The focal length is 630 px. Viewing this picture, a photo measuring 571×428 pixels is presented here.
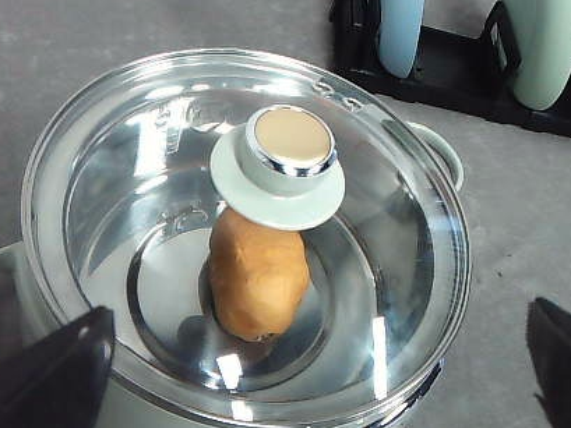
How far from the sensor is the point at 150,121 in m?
0.400

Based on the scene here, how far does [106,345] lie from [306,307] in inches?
12.75

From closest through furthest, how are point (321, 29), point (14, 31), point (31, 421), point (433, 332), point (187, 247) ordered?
1. point (31, 421)
2. point (433, 332)
3. point (187, 247)
4. point (14, 31)
5. point (321, 29)

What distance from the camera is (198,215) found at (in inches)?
18.03

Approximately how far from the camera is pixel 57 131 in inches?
13.51

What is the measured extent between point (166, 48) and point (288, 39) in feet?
0.431

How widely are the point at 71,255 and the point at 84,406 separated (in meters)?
0.230

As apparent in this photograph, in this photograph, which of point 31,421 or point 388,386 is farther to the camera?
point 388,386

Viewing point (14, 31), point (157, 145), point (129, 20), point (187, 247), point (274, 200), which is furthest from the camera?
point (129, 20)

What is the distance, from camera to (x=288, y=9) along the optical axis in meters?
0.700

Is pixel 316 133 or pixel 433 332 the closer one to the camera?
pixel 316 133

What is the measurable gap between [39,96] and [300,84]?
0.819ft

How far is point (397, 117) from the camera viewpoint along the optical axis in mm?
414

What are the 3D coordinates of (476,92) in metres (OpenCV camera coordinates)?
(0.210, -0.133, 0.678)

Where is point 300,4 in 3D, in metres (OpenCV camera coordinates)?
(0.017, -0.239, 0.709)

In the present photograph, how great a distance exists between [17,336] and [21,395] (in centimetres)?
35.6

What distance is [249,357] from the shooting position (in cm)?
41.5

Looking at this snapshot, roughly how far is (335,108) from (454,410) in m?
0.235

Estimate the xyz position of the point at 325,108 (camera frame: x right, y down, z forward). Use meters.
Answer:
(0.026, -0.069, 0.408)

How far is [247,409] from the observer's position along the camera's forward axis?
0.286 m

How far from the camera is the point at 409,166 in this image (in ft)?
1.339

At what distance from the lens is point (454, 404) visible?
46.4cm
